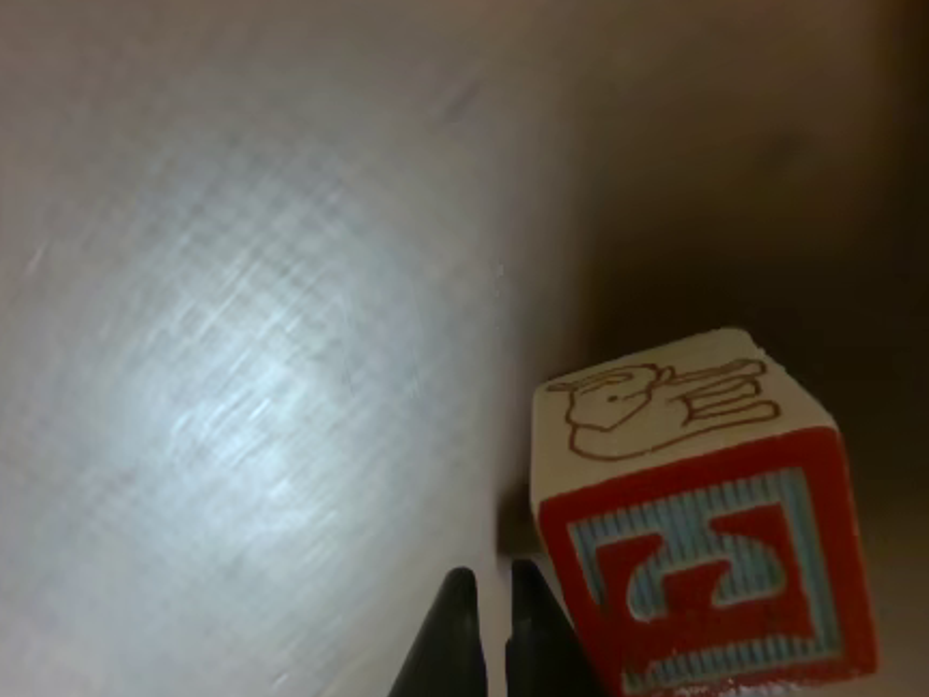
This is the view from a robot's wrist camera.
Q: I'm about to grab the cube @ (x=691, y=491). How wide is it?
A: Roughly 30 millimeters
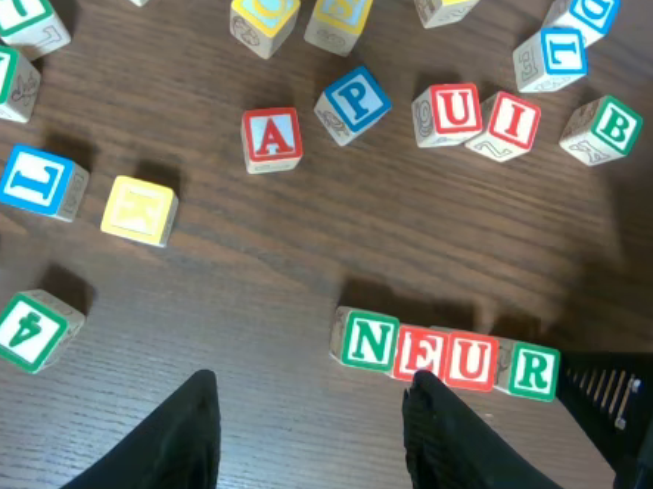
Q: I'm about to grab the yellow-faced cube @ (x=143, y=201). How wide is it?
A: Roughly 33 millimeters
